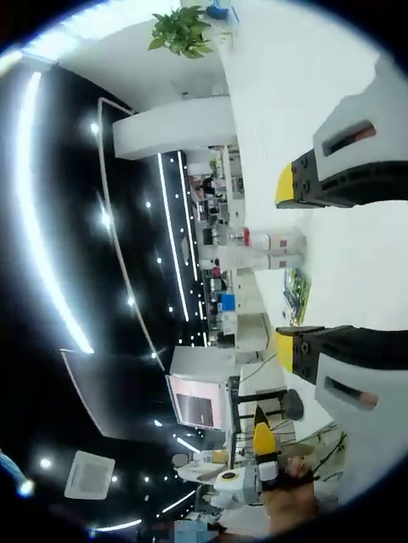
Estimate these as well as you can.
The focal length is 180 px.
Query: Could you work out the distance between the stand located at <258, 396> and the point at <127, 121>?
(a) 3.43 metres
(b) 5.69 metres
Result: a
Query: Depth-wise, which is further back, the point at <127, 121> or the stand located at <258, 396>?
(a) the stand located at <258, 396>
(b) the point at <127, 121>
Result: b
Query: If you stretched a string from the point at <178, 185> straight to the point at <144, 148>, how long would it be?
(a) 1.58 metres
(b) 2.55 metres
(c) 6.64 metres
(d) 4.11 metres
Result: b
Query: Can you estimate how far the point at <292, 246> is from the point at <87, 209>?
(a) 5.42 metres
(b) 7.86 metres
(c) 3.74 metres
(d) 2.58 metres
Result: d
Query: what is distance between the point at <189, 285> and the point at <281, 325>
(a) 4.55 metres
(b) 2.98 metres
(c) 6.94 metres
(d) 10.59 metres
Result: a
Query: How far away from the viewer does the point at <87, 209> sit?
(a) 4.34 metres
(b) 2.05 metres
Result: b
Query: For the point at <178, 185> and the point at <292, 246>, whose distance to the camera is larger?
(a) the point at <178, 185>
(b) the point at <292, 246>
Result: a
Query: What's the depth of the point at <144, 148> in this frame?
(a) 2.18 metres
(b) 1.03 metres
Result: a
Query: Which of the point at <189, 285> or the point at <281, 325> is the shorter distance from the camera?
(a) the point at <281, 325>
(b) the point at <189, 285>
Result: a
